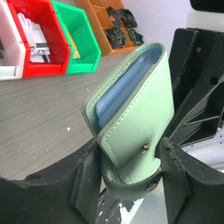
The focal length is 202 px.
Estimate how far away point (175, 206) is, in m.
0.089
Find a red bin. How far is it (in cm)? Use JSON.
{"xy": [42, 70], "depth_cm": 46.5}
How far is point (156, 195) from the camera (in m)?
0.744
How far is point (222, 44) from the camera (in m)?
0.173
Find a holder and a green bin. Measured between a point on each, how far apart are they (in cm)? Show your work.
Holder: at (138, 107), depth ≈ 11.5 cm
Green bin: at (84, 56), depth ≈ 62.7 cm
Gap in the image plane ≈ 23.6 cm
Depth gap = 62.7 − 11.5 = 51.2 cm
Total distance = √(gap in the image plane² + depth gap²) = √(23.6² + 51.2²) = 56.4 cm
